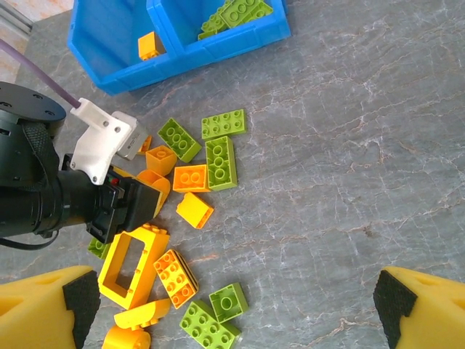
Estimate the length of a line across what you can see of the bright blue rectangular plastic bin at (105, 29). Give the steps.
Physical span ≈ 27.4 cm
Edges: (69, 47), (259, 47)
Apparent span = 259 − 69 = 190 px
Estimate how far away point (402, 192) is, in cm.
29.2
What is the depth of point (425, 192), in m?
0.28
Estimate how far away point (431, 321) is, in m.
0.07
